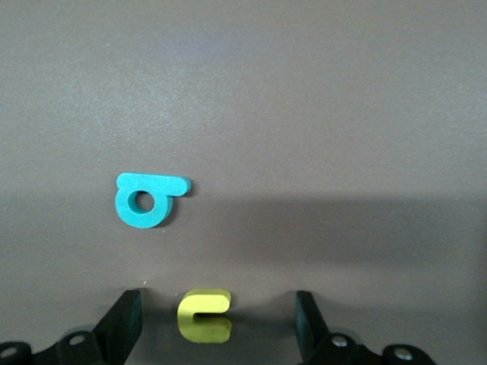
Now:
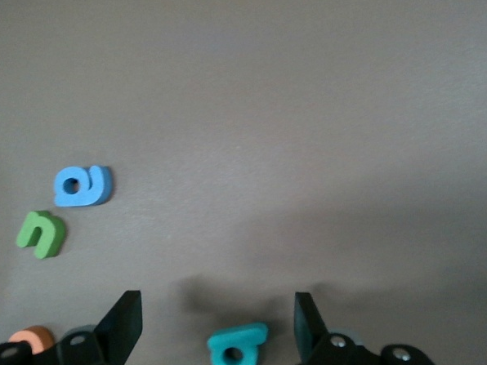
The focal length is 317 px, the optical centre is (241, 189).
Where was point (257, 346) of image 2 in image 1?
[174, 202]
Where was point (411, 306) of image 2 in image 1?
[353, 206]
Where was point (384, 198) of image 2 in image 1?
[371, 82]
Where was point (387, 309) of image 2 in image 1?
[328, 203]
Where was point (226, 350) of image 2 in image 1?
[137, 196]
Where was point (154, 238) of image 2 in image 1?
[90, 41]
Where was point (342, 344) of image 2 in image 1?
on the gripper
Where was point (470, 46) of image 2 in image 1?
out of view
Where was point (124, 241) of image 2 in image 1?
[49, 32]
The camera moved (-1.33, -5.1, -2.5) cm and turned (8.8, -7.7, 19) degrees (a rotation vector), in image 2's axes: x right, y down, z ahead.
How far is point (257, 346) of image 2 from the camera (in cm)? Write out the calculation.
Match in image 1: (174, 202)
Lens distortion: small
With the camera's turn undone = (174, 202) rotated by (-8.8, 7.7, -19) degrees = (232, 264)
Shift in y = 264 − 346 = -82 px
Pixels from centre = 264 − 189 = 75 px
Depth = (focal length × move down − pixels from centre × move ahead) / shift = (317 × (-5.1) − 75 × (-2.5)) / (-82) = (-1616.7 − (-187.5)) / (-82) = -1429.2 / (-82) = 17.4 cm
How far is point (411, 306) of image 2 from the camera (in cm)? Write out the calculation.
Match in image 1: (353, 206)
Lens distortion: small
With the camera's turn undone = (353, 206) rotated by (-8.8, 7.7, -19) degrees = (412, 209)
Shift in y = 209 − 306 = -97 px
Pixels from centre = 209 − 189 = 20 px
Depth = (focal length × move down − pixels from centre × move ahead) / shift = (317 × (-5.1) − 20 × (-2.5)) / (-97) = (-1616.7 − (-50)) / (-97) = -1566.7 / (-97) = 16.2 cm
